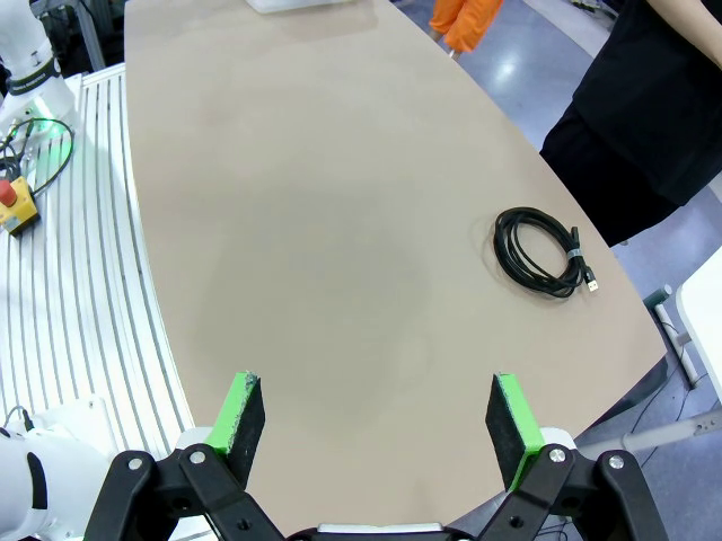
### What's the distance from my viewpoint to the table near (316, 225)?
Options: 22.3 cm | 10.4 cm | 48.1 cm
48.1 cm

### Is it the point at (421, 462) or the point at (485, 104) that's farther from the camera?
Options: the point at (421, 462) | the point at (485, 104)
the point at (485, 104)

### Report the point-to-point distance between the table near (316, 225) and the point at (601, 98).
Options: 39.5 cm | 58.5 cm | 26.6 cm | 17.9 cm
58.5 cm

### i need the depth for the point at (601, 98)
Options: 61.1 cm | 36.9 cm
61.1 cm

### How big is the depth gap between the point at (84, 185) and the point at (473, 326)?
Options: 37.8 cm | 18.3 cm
18.3 cm

